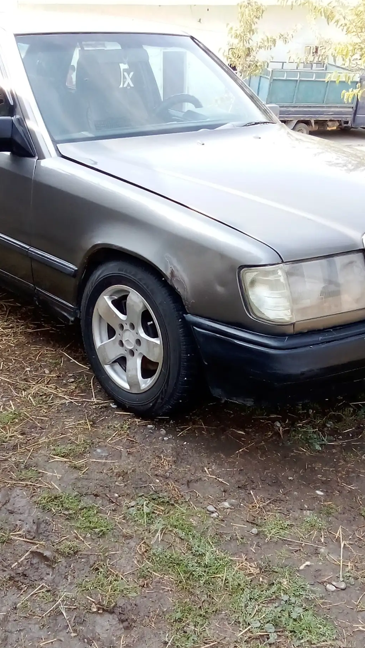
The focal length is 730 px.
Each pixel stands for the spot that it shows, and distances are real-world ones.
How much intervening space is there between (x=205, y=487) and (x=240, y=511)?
197mm

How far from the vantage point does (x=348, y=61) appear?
8.69 meters

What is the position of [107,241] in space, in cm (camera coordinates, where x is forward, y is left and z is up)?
(315, 32, 36)

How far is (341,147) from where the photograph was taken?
3.99m

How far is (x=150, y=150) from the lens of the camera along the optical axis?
3506mm

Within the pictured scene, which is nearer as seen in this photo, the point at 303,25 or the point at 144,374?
the point at 144,374

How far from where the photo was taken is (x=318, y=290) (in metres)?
2.77

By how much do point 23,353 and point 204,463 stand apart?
4.49 ft

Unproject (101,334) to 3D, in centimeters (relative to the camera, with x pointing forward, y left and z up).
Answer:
(344, 39, -5)

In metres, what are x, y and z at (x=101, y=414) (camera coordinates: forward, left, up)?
(3.38, 0.38, -0.43)

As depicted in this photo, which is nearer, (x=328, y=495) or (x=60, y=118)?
(x=328, y=495)

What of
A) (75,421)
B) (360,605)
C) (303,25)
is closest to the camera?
(360,605)

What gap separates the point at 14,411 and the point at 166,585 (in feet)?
4.31

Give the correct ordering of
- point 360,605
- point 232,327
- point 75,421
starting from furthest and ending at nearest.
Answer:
point 75,421 > point 232,327 > point 360,605

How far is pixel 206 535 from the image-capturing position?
265 cm

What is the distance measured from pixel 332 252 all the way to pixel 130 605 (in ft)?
4.82

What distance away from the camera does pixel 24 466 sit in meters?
2.99

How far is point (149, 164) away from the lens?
10.9 ft

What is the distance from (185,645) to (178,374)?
3.80 feet

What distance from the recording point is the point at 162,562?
2.50 metres

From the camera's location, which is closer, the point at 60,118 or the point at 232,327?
the point at 232,327

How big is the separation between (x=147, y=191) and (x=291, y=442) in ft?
4.16

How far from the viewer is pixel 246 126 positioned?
162 inches
